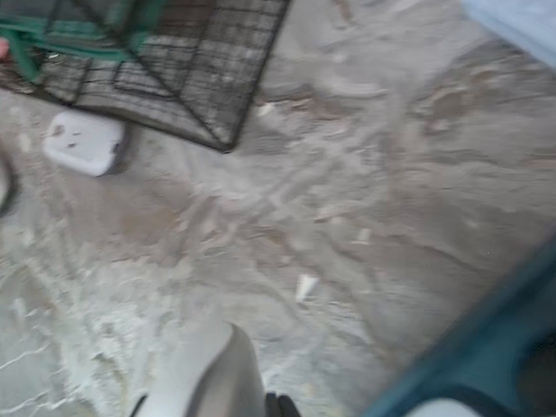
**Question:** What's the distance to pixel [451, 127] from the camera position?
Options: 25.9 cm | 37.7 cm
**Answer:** 25.9 cm

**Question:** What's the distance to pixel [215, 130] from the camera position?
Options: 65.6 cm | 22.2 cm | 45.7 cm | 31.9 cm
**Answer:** 31.9 cm

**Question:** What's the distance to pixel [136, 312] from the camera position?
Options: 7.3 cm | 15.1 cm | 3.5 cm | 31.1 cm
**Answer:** 31.1 cm

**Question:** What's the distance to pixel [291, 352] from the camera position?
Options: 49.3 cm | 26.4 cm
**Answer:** 26.4 cm

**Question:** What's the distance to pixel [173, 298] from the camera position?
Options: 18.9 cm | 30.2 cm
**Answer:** 30.2 cm

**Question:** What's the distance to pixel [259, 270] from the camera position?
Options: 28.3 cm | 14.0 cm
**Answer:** 28.3 cm

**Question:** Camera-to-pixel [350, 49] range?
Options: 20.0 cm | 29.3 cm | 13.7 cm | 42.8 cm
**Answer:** 29.3 cm

